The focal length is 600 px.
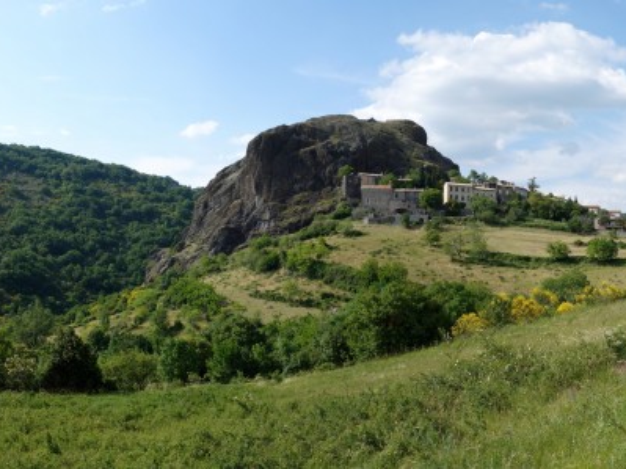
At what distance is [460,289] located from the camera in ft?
232

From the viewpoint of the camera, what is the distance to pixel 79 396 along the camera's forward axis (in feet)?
110

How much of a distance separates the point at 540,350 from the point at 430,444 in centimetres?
730

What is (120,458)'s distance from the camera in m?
19.8

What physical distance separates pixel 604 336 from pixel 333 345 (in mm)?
37699

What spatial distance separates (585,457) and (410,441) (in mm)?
5814

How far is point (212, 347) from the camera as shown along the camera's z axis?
65.7 m

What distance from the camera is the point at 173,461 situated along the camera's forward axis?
18579 millimetres

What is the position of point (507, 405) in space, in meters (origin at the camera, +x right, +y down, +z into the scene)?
(4.27, 3.75, 12.76)

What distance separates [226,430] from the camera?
21.5 metres

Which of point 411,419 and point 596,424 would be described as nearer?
point 596,424

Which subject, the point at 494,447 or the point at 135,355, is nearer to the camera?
the point at 494,447

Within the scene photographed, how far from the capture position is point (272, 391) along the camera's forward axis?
31.5 meters

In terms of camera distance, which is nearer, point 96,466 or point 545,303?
point 96,466

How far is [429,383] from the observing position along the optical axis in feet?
55.2

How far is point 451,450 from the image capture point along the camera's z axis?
1052 centimetres

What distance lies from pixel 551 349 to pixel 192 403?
17576 mm

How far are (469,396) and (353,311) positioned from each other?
121 ft

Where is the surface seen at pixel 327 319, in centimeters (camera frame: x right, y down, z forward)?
(169, 920, 6538)

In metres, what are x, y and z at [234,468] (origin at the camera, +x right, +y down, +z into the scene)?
(-2.04, 6.25, 16.40)

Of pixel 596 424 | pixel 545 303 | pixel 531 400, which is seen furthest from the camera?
pixel 545 303

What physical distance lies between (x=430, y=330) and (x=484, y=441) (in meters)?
40.1

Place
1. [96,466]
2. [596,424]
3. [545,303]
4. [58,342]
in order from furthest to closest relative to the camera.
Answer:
[545,303] > [58,342] > [96,466] > [596,424]
